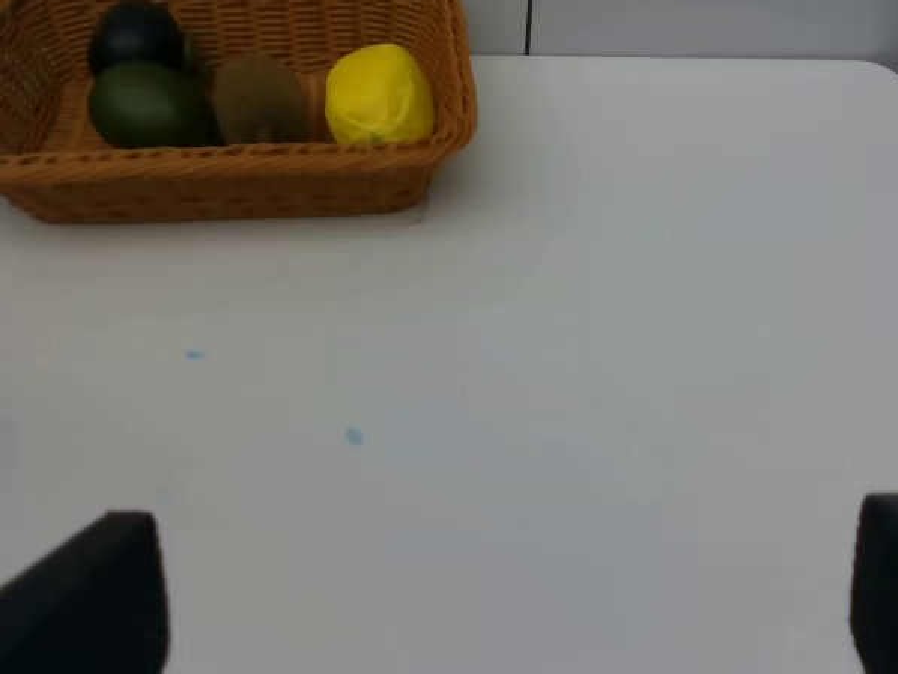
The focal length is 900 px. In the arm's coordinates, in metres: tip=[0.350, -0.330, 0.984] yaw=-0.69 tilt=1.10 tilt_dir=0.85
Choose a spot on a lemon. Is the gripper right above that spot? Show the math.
Lemon: at (379, 91)
Going straight down, the gripper lands: below the picture
Error right in the picture ~ -0.045 m
Error up in the picture ~ 0.336 m
Picture right, in the arm's axes = (cos(yaw), sin(yaw)) = (cos(-0.69), sin(-0.69)) = (0.771, -0.637)
Picture up, in the arm's axes = (-sin(yaw), cos(yaw)) = (0.637, 0.771)
Move = error right * picture right + error up * picture up = -0.045 * (0.771, -0.637) + 0.336 * (0.637, 0.771) = (0.179, 0.288) m
Target = tip + move = (0.350, -0.330) + (0.179, 0.288) = (0.529, -0.042) m
Length of the move = sqrt(0.179**2 + 0.288**2) = 0.339 m
Lined up (within 0.02 m)? 0.339 >= 0.02, so no
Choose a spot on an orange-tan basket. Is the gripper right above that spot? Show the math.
Orange-tan basket: at (62, 173)
Going straight down, the gripper lands: below the picture
Error right in the picture ~ -0.187 m
Error up in the picture ~ 0.270 m
Picture right, in the arm's axes = (cos(yaw), sin(yaw)) = (cos(-0.69), sin(-0.69)) = (0.771, -0.637)
Picture up, in the arm's axes = (-sin(yaw), cos(yaw)) = (0.637, 0.771)
Move = error right * picture right + error up * picture up = -0.187 * (0.771, -0.637) + 0.270 * (0.637, 0.771) = (0.028, 0.327) m
Target = tip + move = (0.350, -0.330) + (0.028, 0.327) = (0.378, -0.003) m
Length of the move = sqrt(0.028**2 + 0.327**2) = 0.328 m
Lined up (within 0.02 m)? 0.328 >= 0.02, so no
